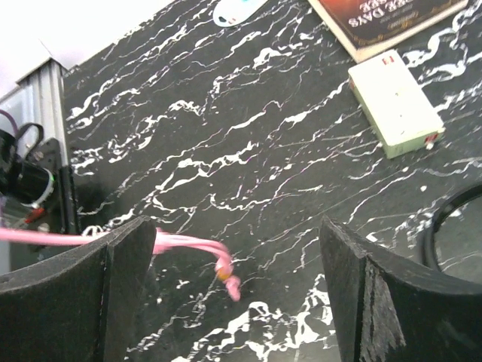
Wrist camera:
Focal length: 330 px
Sweeping left in the camera image, does the gripper travel away from or toward the book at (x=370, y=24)? Answer: away from
To set a sponge in the same half of the image as the book, should the robot put it in the left or right half? Answer: right
Turn this picture through a half turn: is the small white box at (x=403, y=117) then on the right or left of it? Answer: left
